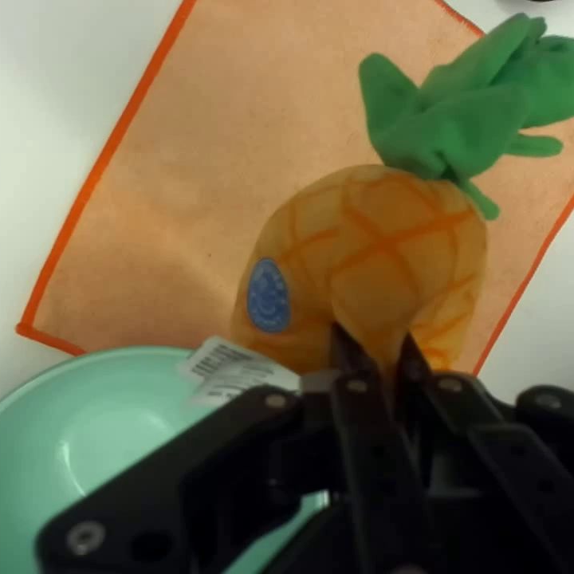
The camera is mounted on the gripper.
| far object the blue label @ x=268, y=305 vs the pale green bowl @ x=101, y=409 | the pale green bowl |
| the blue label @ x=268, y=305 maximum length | 1 inch |
